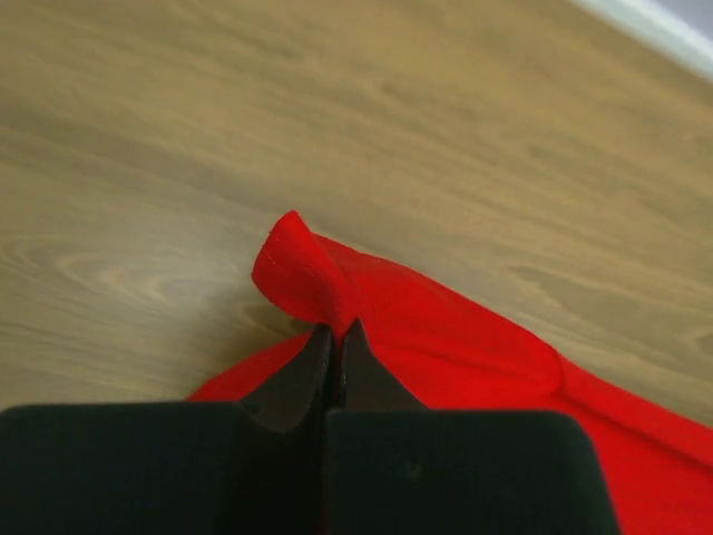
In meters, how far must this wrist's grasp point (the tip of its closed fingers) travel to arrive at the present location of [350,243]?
0.135

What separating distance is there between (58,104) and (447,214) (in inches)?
9.50

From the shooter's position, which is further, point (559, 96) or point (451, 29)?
point (559, 96)

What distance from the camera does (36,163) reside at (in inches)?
9.16

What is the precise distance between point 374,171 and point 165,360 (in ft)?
0.565

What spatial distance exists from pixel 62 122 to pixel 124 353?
13.2 centimetres

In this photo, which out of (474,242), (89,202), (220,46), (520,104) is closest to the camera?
(89,202)

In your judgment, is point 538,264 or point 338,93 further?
point 538,264

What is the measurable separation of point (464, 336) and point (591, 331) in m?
0.116

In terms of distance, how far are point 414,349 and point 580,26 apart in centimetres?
29.9

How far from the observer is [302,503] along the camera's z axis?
2.43 inches

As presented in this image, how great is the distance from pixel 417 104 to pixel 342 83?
0.054 m

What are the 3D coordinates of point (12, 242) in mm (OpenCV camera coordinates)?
(-182, -16, 226)

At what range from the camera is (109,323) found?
236mm

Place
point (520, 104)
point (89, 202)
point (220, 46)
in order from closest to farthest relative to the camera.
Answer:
point (89, 202)
point (220, 46)
point (520, 104)

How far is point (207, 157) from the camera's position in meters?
0.259

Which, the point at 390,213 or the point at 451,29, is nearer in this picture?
the point at 390,213

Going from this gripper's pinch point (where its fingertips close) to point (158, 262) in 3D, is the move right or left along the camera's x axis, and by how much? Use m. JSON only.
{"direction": "left", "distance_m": 0.107}

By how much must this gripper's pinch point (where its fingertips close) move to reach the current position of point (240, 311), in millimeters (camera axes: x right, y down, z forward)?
(-64, 4, 107)

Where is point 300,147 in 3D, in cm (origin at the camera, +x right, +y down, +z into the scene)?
(-3.7, -7.9, 27.5)

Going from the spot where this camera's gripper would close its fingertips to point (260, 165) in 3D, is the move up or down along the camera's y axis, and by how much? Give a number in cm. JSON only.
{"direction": "up", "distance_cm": 8.4}

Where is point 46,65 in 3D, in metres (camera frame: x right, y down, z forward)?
(-0.173, -0.115, 0.238)

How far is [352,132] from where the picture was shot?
286 millimetres

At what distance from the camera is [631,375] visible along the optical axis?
33.5 centimetres

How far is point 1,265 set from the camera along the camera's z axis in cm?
22.4

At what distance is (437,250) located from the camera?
0.972ft

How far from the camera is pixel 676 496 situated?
321mm
